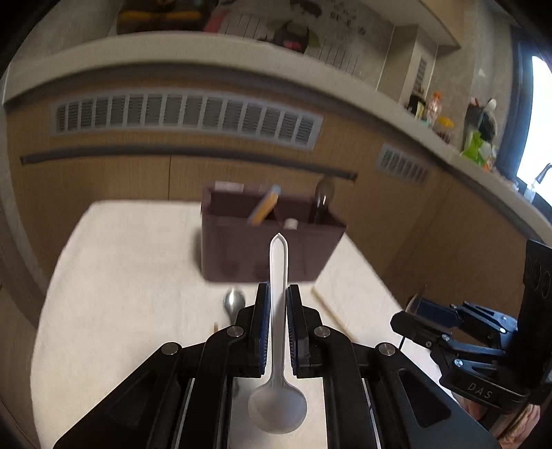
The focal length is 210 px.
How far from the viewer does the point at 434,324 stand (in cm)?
12.4

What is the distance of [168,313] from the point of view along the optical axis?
0.22 m

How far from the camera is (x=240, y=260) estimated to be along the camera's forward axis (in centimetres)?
26.0

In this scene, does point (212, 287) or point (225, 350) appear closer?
point (225, 350)

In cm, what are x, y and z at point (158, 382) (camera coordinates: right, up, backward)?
(-3.9, -5.0, -5.0)

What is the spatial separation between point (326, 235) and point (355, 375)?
221 millimetres

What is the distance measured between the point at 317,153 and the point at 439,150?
45.9 centimetres

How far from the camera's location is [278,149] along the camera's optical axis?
414 mm

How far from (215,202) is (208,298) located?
12.9 centimetres

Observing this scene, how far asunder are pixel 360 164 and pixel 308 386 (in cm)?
49.4

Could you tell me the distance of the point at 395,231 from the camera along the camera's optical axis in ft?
2.37

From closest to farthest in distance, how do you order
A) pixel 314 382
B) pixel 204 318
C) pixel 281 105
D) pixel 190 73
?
pixel 314 382 < pixel 204 318 < pixel 190 73 < pixel 281 105

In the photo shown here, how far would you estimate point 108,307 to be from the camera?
0.19 meters

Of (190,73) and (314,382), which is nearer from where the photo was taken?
(314,382)

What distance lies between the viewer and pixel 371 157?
0.49 metres

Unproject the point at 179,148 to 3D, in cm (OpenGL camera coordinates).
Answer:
(-18.4, 16.3, -35.3)

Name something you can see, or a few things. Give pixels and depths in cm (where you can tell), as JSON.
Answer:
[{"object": "white plastic spoon", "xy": [277, 404], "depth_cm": 9.8}, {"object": "maroon utensil caddy", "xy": [241, 250], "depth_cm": 25.0}, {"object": "pale counter", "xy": [172, 55]}]

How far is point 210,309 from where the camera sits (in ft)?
0.80
